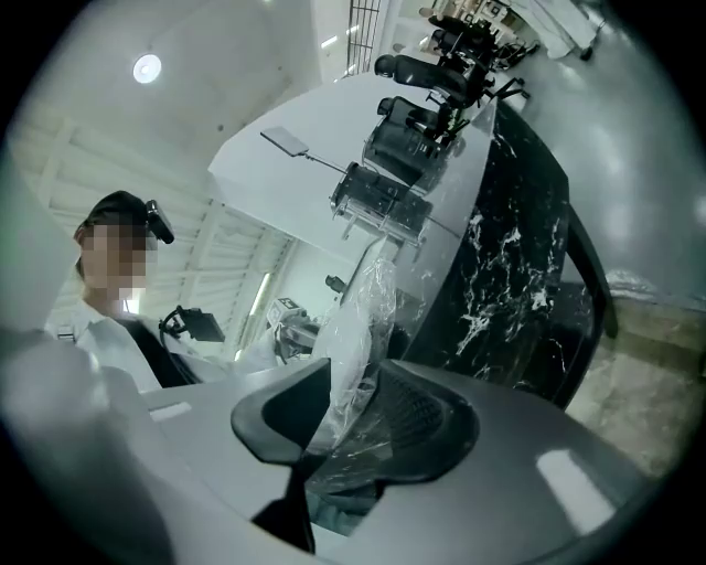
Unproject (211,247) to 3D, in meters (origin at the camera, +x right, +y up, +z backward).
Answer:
(-2.142, 0.460, -2.004)

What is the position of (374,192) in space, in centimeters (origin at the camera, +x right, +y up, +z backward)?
(18.0, 80.9, -145.9)

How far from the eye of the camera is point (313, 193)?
73.75 inches

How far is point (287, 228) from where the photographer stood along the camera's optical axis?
1.341 metres

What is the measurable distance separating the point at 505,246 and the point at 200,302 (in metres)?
3.432

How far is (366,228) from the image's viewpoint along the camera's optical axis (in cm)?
158.3

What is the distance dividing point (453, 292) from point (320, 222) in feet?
4.594

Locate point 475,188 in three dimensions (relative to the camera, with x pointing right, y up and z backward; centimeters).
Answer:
(8.8, 6.6, -9.7)

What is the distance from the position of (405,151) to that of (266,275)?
3.764 m

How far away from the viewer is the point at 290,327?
413mm

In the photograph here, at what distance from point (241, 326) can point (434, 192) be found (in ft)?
15.697

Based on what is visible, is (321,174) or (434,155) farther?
(321,174)

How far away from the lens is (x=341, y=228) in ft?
4.505

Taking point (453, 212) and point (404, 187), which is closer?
point (453, 212)

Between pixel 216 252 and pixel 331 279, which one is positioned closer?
pixel 216 252

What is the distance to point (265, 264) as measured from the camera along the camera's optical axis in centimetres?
381.0

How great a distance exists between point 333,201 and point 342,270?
3.190 m

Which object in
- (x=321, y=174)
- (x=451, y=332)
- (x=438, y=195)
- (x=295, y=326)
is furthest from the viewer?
(x=321, y=174)

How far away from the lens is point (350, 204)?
21.67 inches

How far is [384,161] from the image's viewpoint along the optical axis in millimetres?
1688

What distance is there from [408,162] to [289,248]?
388.0cm

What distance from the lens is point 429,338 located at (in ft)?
0.318

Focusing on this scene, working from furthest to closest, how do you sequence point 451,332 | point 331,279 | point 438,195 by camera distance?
point 331,279 > point 438,195 > point 451,332
